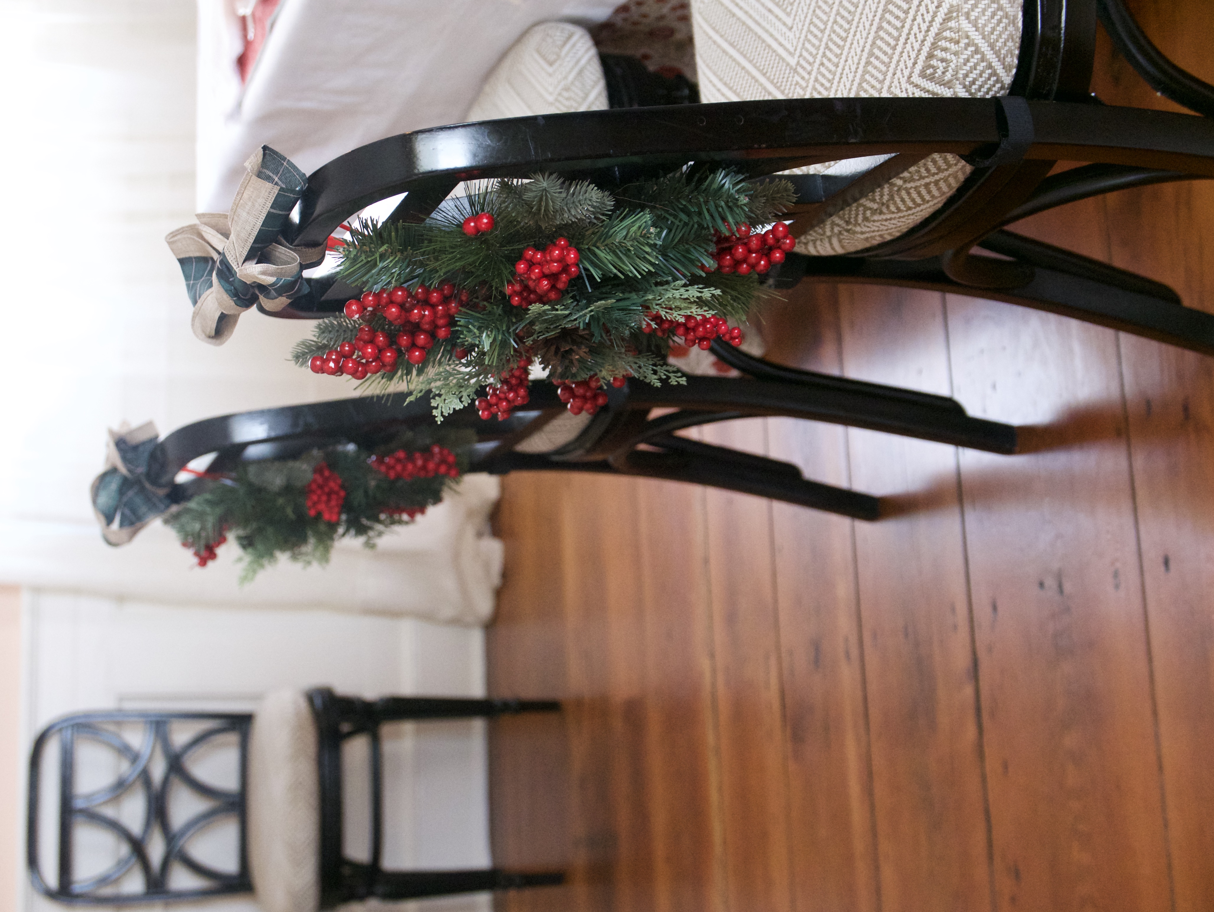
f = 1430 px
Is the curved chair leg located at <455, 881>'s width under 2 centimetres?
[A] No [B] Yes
[A]
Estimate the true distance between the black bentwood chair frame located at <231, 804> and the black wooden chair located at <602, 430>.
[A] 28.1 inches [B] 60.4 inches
[B]
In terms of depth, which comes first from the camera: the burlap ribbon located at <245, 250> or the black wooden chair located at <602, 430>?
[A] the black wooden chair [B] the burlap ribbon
[B]
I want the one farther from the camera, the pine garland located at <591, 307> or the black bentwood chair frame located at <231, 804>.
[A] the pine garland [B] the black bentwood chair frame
[B]
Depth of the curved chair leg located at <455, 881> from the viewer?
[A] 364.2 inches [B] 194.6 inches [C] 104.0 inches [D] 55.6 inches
[C]
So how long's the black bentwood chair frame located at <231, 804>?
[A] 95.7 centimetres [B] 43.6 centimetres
[A]
